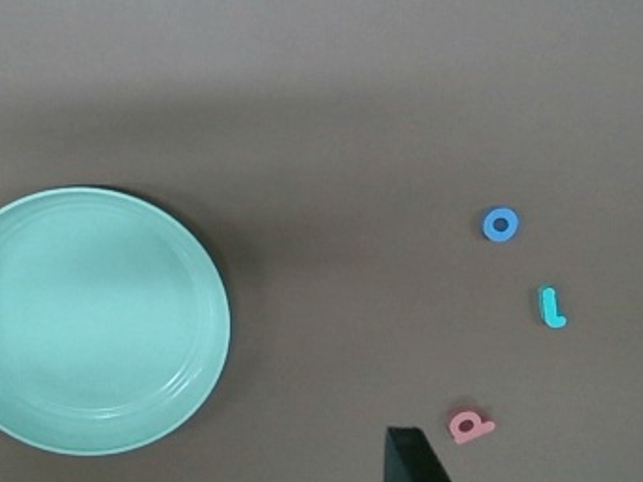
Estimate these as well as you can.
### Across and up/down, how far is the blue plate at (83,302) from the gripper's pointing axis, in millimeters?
The gripper should go 84 millimetres left and 62 millimetres down.

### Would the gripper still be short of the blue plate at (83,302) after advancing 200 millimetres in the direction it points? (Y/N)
Y

